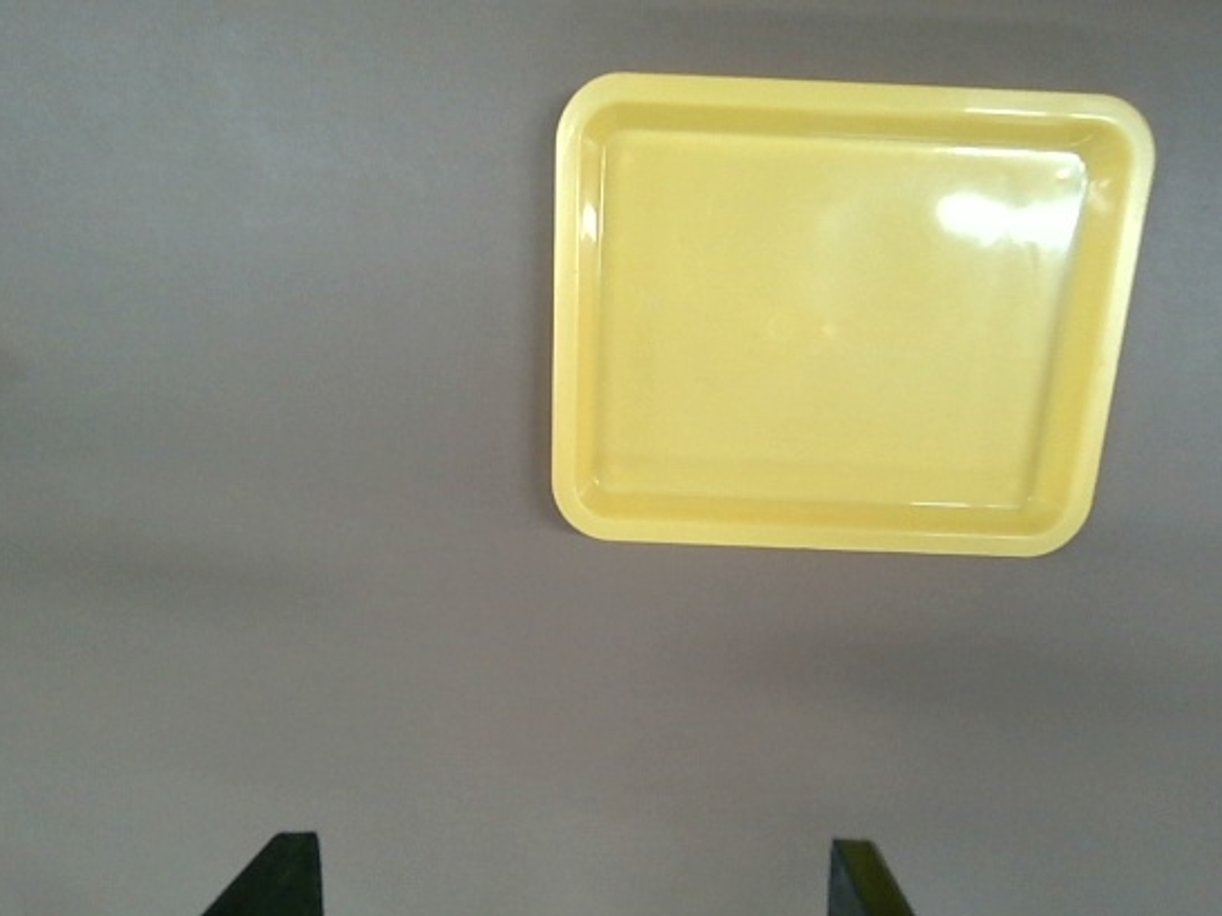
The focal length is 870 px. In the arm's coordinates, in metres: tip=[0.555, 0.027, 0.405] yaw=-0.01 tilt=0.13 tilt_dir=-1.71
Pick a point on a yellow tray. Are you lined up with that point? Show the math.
Yellow tray: at (841, 300)
Spot straight below the gripper: (627, 476)
Offset right in the image: about 0.133 m
Offset up in the image: about 0.107 m
Image right, in the arm's axes = (cos(yaw), sin(yaw)) = (cos(-0.01), sin(-0.01)) = (1.000, -0.010)
Image up, in the arm's axes = (-sin(yaw), cos(yaw)) = (0.010, 1.000)
Move = offset right * image right + offset up * image up = 0.133 * (1.000, -0.010) + 0.107 * (0.010, 1.000) = (0.134, 0.106) m
New position = tip + move = (0.555, 0.027) + (0.134, 0.106) = (0.689, 0.133) m
Distance to move = sqrt(0.134^2 + 0.106^2) = 0.171 m
Lined up (within 0.02 m)? 0.171 >= 0.02, so no
